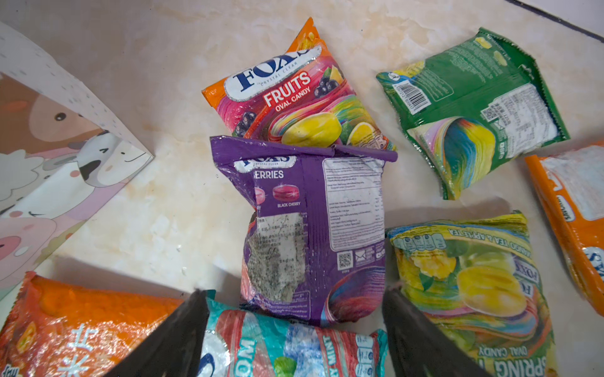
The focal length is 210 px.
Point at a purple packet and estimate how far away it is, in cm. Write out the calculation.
Pixel: (310, 222)
Edge pixels: (290, 318), (303, 147)
Apparent span = sqrt((303 - 290)**2 + (318 - 147)**2) = 171 px
Real span ~ 11.8 cm
Distance from the camera = focal length * real span / apparent span = 210 * 11.8 / 171 = 14.5 cm
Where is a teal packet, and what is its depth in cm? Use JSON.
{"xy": [287, 346], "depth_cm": 14.1}
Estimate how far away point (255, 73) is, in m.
0.196
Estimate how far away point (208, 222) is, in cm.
19.6
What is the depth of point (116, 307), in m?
0.162
